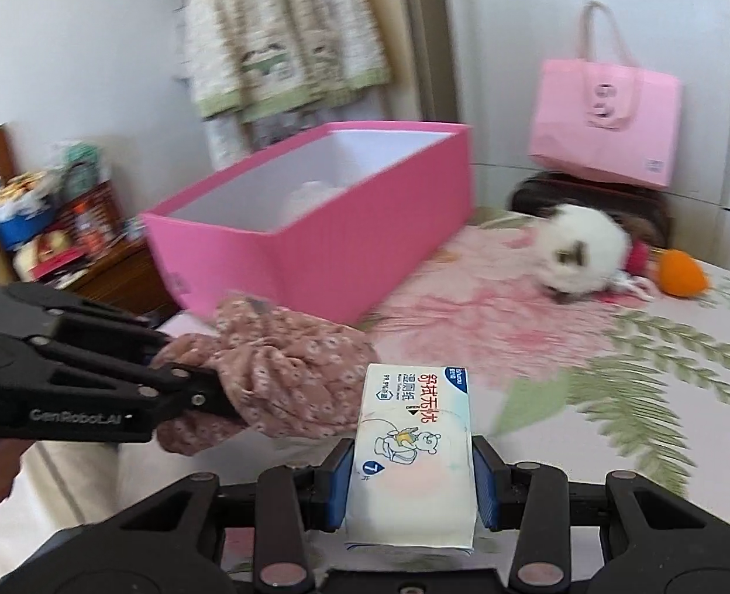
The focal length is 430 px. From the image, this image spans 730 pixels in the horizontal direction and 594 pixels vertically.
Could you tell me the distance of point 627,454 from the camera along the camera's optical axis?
20.8cm

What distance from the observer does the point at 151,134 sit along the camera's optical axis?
1.410m

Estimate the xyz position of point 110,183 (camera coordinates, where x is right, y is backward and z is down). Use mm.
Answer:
(-874, -1278, -411)

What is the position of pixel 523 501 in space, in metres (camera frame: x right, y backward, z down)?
(0.036, -0.087, 0.047)

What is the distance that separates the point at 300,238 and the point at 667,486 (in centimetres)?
27.2

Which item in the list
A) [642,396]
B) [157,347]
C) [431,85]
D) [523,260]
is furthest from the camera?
[431,85]

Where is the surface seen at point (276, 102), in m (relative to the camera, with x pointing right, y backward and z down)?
(-0.236, -1.038, -0.506)

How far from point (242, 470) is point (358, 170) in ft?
1.374

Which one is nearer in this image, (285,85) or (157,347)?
(157,347)

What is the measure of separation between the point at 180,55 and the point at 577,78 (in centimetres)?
132.2

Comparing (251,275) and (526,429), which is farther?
(251,275)

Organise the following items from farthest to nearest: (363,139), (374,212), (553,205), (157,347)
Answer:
1. (553,205)
2. (363,139)
3. (374,212)
4. (157,347)

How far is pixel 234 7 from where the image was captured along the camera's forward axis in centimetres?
88.0

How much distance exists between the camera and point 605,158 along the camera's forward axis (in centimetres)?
77.9

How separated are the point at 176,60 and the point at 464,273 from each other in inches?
59.78

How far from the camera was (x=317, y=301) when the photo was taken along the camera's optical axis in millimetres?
314

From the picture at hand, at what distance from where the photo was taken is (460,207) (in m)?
0.457

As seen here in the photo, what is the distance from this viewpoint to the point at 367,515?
0.371 ft

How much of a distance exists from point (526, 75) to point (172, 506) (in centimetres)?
111.3

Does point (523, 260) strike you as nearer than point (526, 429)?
No

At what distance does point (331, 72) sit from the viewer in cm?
112.0

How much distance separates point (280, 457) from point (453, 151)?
1.066ft

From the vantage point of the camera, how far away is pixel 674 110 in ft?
2.161
